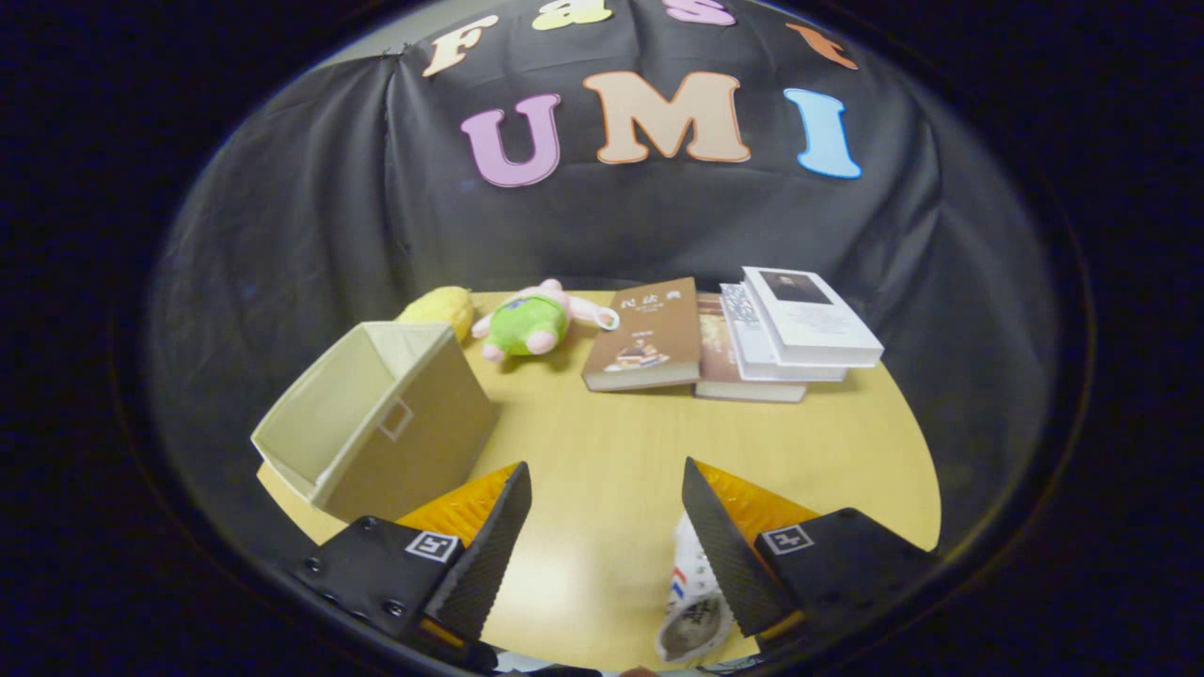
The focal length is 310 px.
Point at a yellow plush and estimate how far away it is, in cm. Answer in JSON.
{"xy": [445, 304], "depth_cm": 58.0}
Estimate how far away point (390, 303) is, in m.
0.88
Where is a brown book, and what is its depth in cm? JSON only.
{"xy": [645, 354], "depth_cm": 43.5}
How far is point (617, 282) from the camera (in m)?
0.85
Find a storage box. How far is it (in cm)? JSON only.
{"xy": [370, 433], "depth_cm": 20.3}
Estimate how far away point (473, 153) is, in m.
0.64
